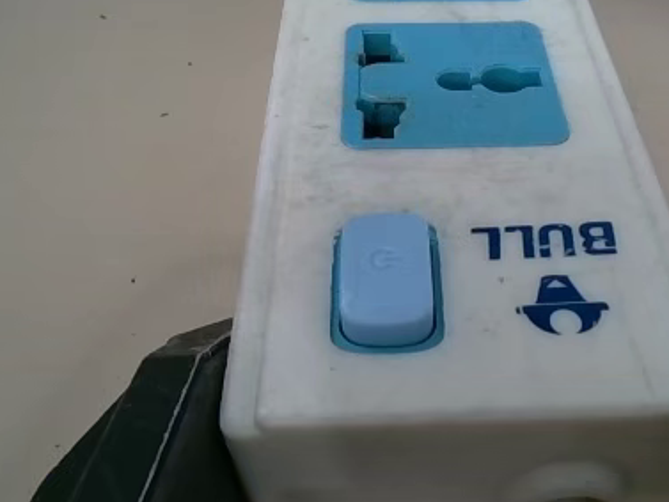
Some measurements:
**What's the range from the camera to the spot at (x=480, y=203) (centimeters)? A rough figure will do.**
About 8 centimeters.

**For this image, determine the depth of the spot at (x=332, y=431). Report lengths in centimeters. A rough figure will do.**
About 7 centimeters.

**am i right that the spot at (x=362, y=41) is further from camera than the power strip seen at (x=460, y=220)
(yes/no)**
Yes.

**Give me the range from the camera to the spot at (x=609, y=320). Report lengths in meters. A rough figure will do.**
About 0.07 meters.

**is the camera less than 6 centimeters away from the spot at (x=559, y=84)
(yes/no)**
No.

